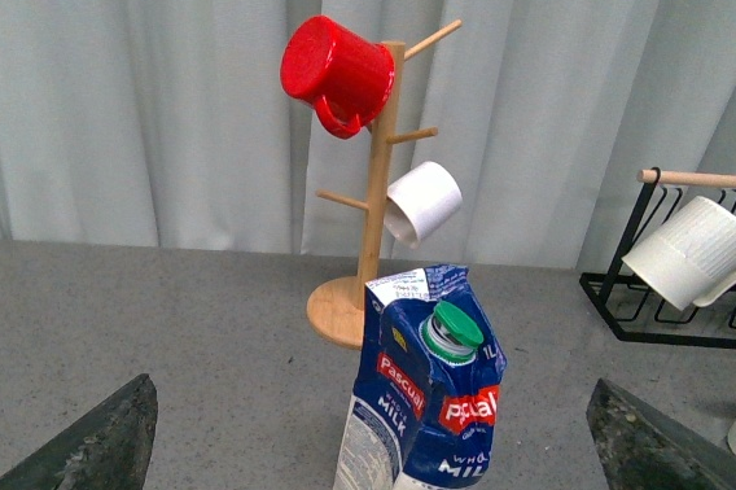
Q1. How far does the arm still need to advance before the fingertips are even with the red mug?
1: 505 millimeters 2: 243 millimeters 3: 350 millimeters
A1. 3

